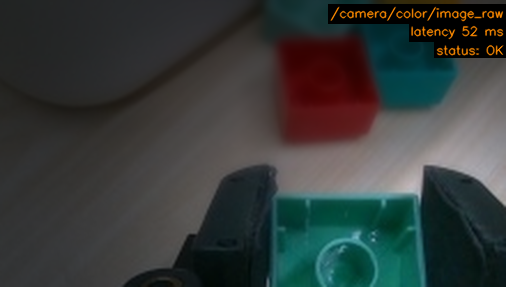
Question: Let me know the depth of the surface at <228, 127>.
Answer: 18.6 centimeters

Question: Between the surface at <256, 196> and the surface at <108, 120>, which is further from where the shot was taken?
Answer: the surface at <108, 120>

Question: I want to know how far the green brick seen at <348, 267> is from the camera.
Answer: 9.0 centimeters

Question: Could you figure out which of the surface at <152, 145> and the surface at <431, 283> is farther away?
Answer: the surface at <152, 145>

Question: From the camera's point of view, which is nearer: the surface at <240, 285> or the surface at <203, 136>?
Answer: the surface at <240, 285>

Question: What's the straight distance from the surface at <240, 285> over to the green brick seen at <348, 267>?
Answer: 2.5 centimeters

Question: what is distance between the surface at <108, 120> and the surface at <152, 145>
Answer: 1.9 centimeters

